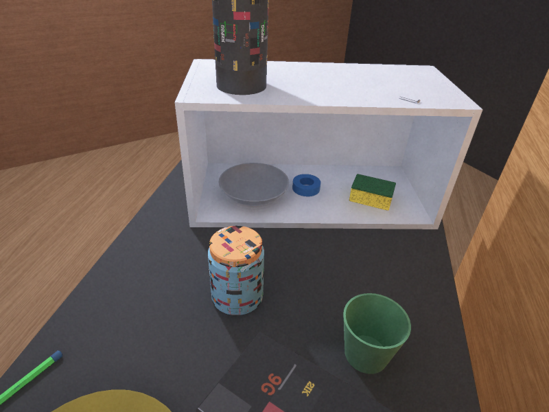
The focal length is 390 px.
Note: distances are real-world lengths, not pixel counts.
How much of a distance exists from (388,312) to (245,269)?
0.21 meters

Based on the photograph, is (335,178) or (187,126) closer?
(187,126)

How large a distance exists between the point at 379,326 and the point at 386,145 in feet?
1.64

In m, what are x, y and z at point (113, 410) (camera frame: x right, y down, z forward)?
(-0.195, 0.247, 0.474)

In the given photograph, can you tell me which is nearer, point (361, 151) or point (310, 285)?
point (310, 285)

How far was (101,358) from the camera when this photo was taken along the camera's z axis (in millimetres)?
544

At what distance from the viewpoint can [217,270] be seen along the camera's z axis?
21.81 inches

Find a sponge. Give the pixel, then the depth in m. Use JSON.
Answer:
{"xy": [372, 191], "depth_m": 0.807}

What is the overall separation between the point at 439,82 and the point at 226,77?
0.41 m

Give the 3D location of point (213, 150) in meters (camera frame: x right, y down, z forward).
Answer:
(-0.144, -0.131, 0.928)

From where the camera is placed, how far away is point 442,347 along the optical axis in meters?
0.58

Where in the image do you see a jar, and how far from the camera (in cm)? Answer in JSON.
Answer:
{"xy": [236, 270], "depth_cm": 54.6}

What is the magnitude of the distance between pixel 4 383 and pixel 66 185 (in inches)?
80.92

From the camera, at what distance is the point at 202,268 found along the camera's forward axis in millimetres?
686

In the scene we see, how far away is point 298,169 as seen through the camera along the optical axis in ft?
3.08

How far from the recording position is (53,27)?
2.19 metres

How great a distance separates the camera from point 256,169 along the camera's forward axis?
34.97 inches

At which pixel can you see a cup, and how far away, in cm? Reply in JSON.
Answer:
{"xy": [375, 329], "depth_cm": 57.4}

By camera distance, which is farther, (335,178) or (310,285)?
(335,178)

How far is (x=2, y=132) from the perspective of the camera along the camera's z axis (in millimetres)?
2334
